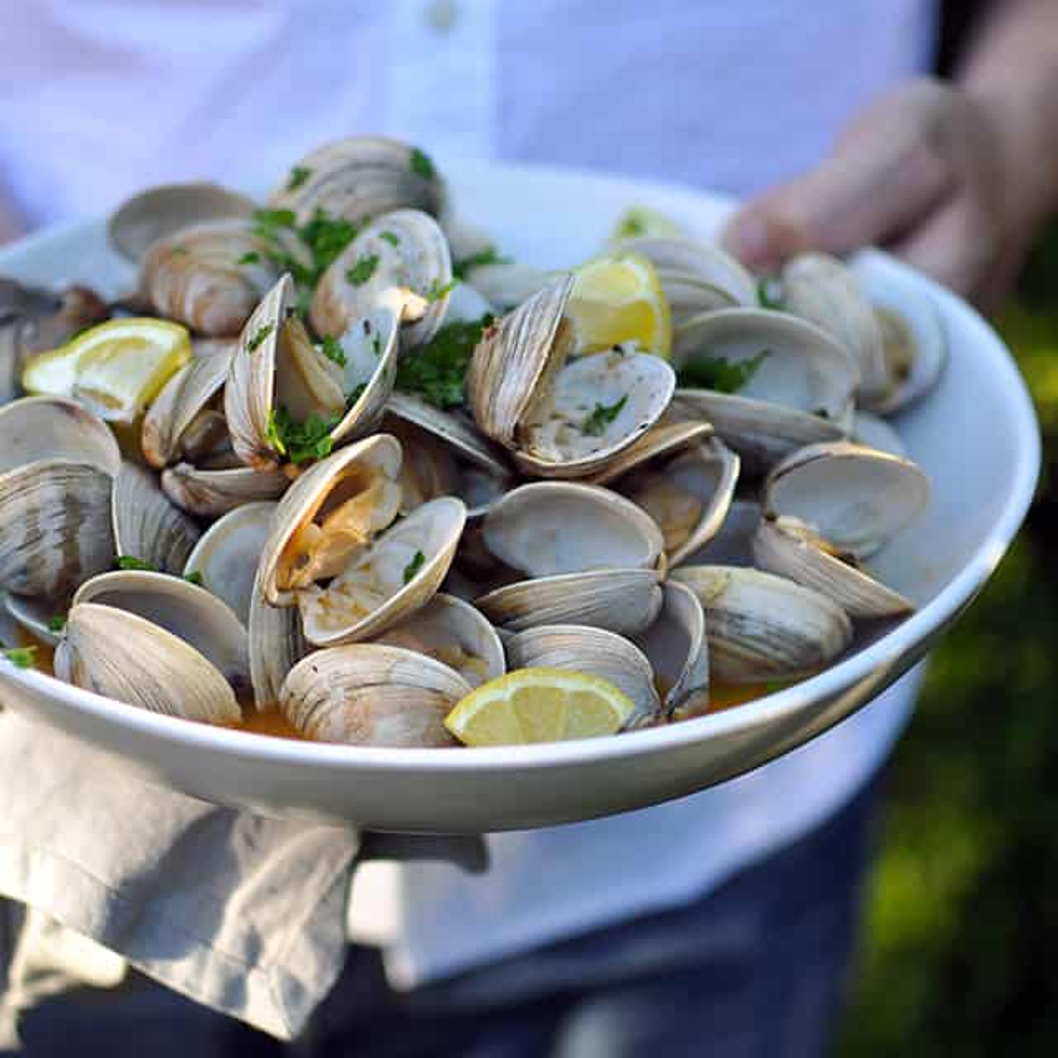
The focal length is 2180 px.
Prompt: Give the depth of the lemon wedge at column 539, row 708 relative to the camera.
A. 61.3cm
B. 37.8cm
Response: A

